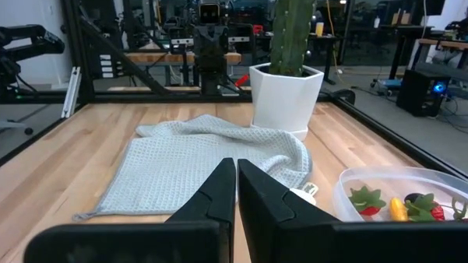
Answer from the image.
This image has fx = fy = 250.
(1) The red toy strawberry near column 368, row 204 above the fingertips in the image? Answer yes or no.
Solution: No.
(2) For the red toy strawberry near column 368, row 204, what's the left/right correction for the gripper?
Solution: 7.0 in to the right.
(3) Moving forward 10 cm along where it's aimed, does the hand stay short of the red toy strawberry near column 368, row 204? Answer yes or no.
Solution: Yes.
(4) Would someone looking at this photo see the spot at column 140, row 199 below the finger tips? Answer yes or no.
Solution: Yes.
